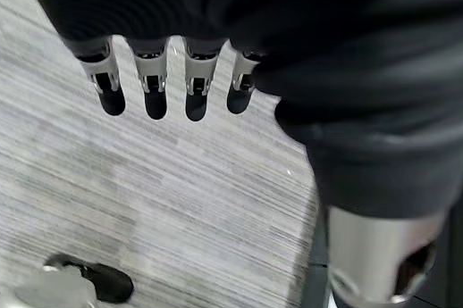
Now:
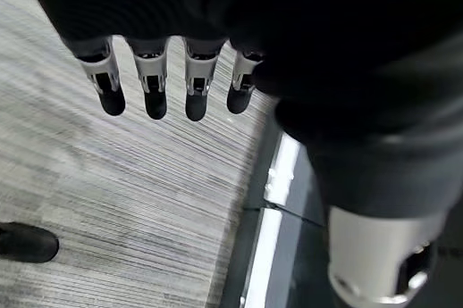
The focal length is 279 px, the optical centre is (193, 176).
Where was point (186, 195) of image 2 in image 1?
[248, 246]
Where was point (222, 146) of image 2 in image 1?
[283, 198]
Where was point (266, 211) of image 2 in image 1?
hidden
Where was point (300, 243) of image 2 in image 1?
hidden
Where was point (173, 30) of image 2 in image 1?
on the gripper
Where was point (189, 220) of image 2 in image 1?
[252, 271]
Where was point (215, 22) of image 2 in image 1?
on the gripper
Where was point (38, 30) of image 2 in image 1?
[127, 103]
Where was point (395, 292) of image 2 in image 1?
on the gripper
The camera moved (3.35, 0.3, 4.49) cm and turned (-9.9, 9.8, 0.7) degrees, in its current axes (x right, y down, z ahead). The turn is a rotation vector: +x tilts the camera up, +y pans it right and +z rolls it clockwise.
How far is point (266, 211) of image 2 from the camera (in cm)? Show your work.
Same point in image 1: hidden, so can't triangulate
Depth ≈ 59.4 cm
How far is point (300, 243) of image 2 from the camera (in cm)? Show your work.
Same point in image 1: hidden, so can't triangulate
Depth ≈ 62.3 cm
